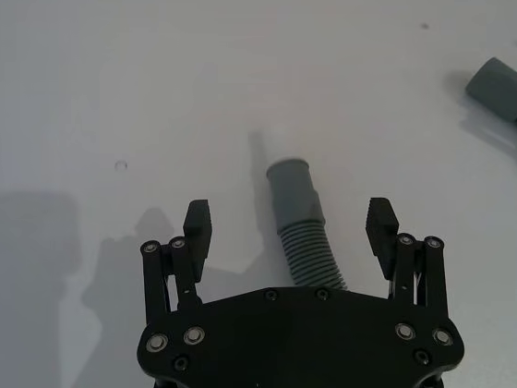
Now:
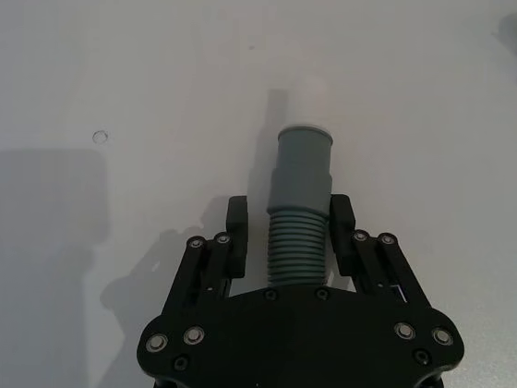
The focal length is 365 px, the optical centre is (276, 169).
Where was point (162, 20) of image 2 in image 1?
[177, 76]
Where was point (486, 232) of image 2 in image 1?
hidden
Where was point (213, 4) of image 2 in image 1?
[217, 63]
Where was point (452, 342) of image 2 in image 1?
on the gripper
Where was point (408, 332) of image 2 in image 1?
on the gripper
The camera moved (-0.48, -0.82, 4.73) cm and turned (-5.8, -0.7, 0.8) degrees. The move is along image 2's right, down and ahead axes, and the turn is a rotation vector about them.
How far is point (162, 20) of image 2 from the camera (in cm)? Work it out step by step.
Same point in image 1: (177, 76)
Lens distortion: small
With the camera's turn undone = (177, 76) rotated by (5.8, 0.7, -0.8) degrees = (177, 37)
Shift in y = 37 - 20 = 17 px
Pixels from centre = 37 - 169 = -132 px
Depth = (focal length × move down - pixels from centre × move ahead) / shift = (365 × (-0.82) - (-132) × 4.73) / 17 = (-299.3 - (-624.36)) / 17 = 325.06 / 17 = 19.1 cm
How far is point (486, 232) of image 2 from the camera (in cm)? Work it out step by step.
Same point in image 1: hidden, so can't triangulate
Depth by eye ≈ 17.7 cm
